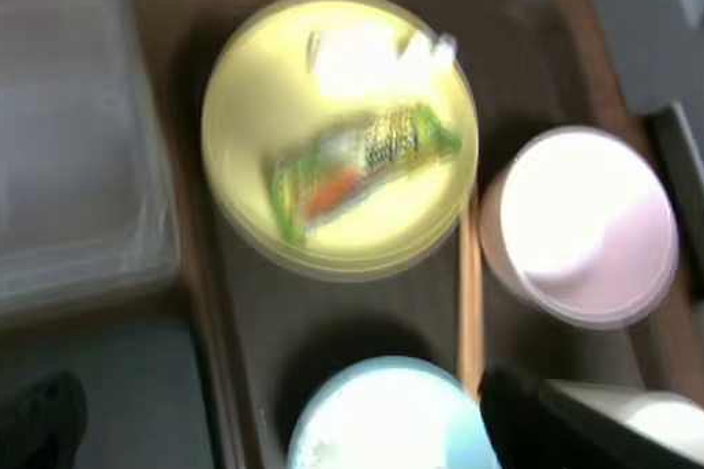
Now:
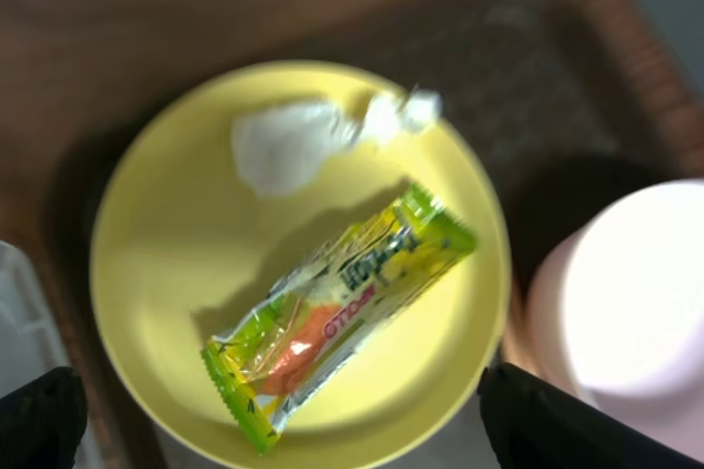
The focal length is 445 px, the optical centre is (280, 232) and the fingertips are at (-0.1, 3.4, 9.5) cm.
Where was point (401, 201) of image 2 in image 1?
[416, 114]
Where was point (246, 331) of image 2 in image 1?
[299, 170]
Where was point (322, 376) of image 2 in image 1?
[342, 211]
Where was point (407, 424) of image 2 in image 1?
[392, 254]
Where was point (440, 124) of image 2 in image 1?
[453, 67]
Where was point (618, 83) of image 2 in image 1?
[575, 76]
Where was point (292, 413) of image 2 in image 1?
[318, 229]
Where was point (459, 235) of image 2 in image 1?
[448, 145]
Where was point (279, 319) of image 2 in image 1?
[321, 169]
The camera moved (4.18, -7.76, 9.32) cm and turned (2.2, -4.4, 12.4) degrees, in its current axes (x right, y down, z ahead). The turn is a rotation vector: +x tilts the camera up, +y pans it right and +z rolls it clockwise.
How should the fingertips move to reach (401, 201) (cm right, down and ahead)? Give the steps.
Same point in image 1: (416, 114)
Lens distortion: small
Corrected for the turn = (416, 114) rotated by (-2.2, 4.4, -12.4) degrees = (425, 99)
Parallax in y = 99 - 201 = -102 px
Pixels from centre = 99 - 232 = -133 px
Depth = (focal length * move down - pixels from centre * move ahead) / parallax = (445 * (-7.76) - (-133) * 9.32) / (-102) = (-3453.2 - (-1239.56)) / (-102) = -2213.64 / (-102) = 21.7 cm
Right of the camera = (x - centre x) * depth / focal length = (401 - 280) * 21.7 / 445 = 5.9 cm
Down from the camera = (y - centre y) * depth / focal length = (201 - 232) * 21.7 / 445 = -1.5 cm
From the fingertips = (right, down, depth) - fingertips = (5.9, -1.5, 21.7) - (-0.1, 3.4, 9.5) = (6.0, -4.9, 12.2) cm
Between the fingers? no
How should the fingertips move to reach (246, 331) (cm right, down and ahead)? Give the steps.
Same point in image 1: (299, 170)
Lens distortion: small
Corrected for the turn = (299, 170) rotated by (-2.2, 4.4, -12.4) degrees = (321, 181)
Parallax in y = 181 - 331 = -150 px
Pixels from centre = 181 - 232 = -51 px
Depth = (focal length * move down - pixels from centre * move ahead) / parallax = (445 * (-7.76) - (-51) * 9.32) / (-150) = (-3453.2 - (-475.32)) / (-150) = -2977.88 / (-150) = 19.9 cm
Right of the camera = (x - centre x) * depth / focal length = (246 - 280) * 19.9 / 445 = -1.5 cm
Down from the camera = (y - centre y) * depth / focal length = (331 - 232) * 19.9 / 445 = 4.4 cm
From the fingertips = (right, down, depth) - fingertips = (-1.5, 4.4, 19.9) - (-0.1, 3.4, 9.5) = (-1.4, 1.0, 10.4) cm
Between the fingers? no
